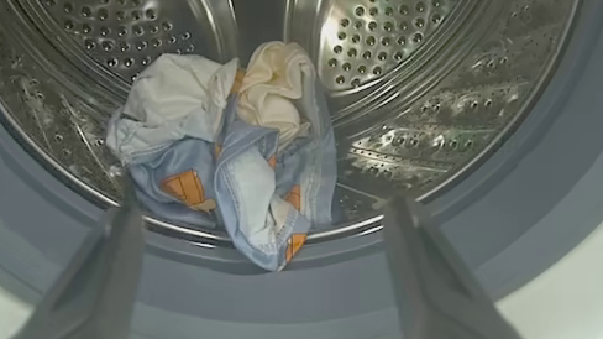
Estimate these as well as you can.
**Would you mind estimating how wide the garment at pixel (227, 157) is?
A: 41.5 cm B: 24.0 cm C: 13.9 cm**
C: 13.9 cm

